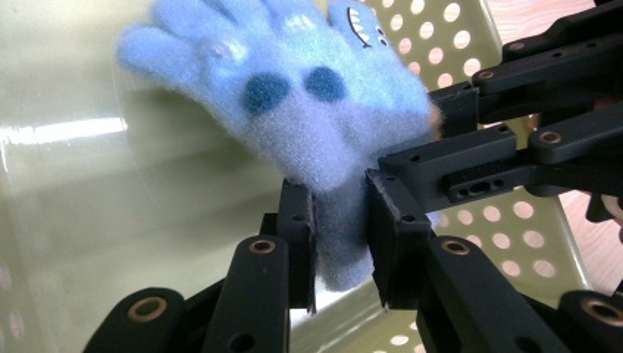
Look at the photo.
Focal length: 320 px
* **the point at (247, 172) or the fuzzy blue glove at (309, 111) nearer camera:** fuzzy blue glove at (309, 111)
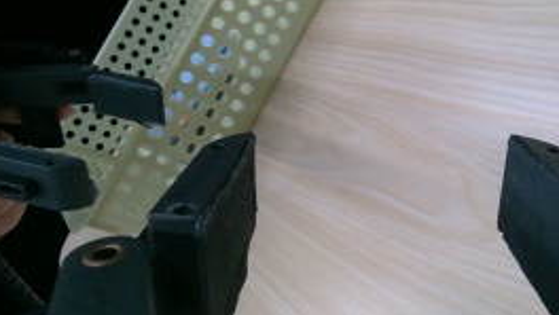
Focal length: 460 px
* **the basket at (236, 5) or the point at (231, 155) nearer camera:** point at (231, 155)
